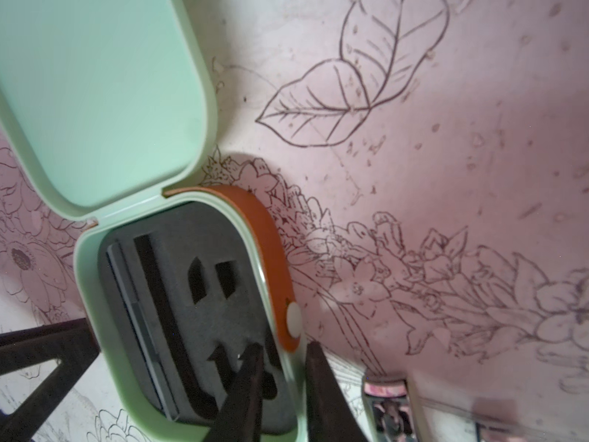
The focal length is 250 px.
> Could you check if the surface at (x=519, y=136) is closer to the camera than 10 centimetres?
A) Yes B) No
A
> How far from the camera would you say the black foam located at (x=181, y=291) is?
A) 2.9 centimetres B) 4.4 centimetres C) 10.6 centimetres D) 6.9 centimetres
C
> Does the camera see the surface at (x=266, y=301) at a greater distance than the grey file located at (x=135, y=306)?
A) No B) Yes
A
> What's the z-distance of the surface at (x=28, y=31) from the camera?
A) 16.2 centimetres B) 8.7 centimetres C) 4.7 centimetres
B
> the depth at the surface at (x=498, y=376)?
A) 8.6 centimetres B) 4.0 centimetres
A
> Give me the range from the camera to the surface at (x=495, y=20).
A) 10.9 centimetres B) 6.7 centimetres C) 28.6 centimetres D) 17.7 centimetres
B
> What's the distance to the surface at (x=494, y=308) from the camera position?
A) 15.6 centimetres B) 2.3 centimetres C) 8.2 centimetres D) 4.3 centimetres
C
